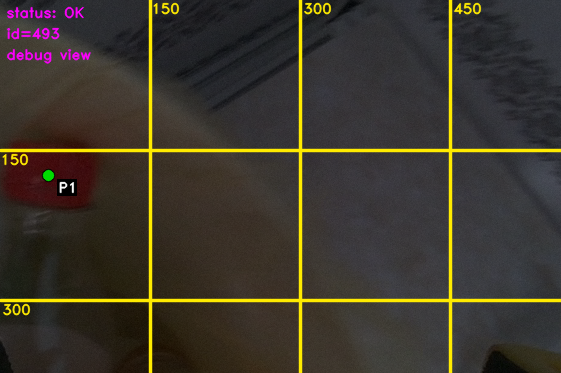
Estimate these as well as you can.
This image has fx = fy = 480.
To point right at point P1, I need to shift 0.063 m left and 0.009 m up.
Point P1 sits 0.153 m from the camera.
